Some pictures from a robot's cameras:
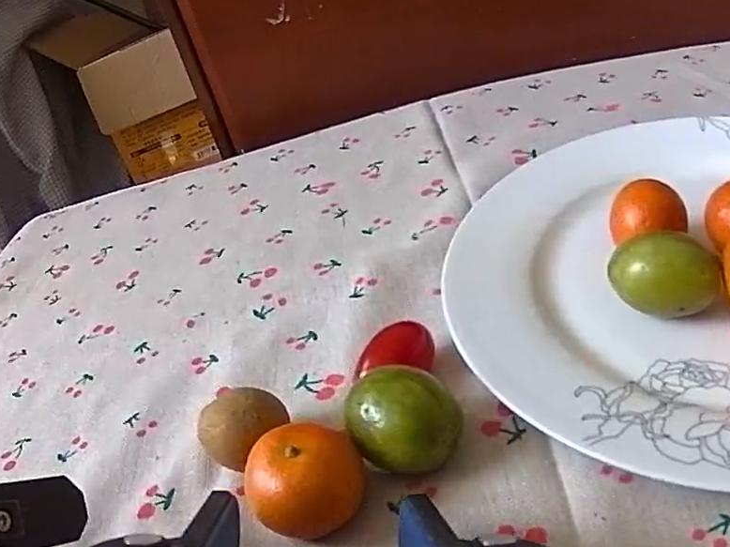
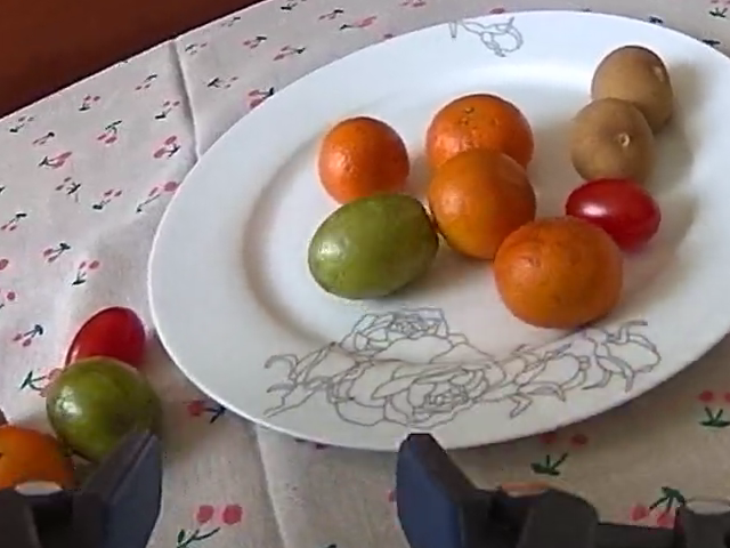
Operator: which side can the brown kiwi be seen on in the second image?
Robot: right
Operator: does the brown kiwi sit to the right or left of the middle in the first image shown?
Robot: left
